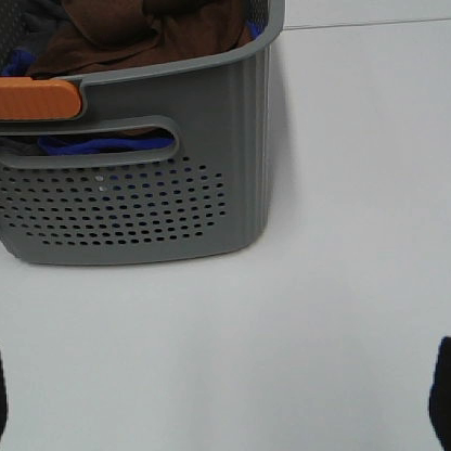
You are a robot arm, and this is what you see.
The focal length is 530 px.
distance gripper fingertips→the basket located at x=136, y=202?
~27.7cm
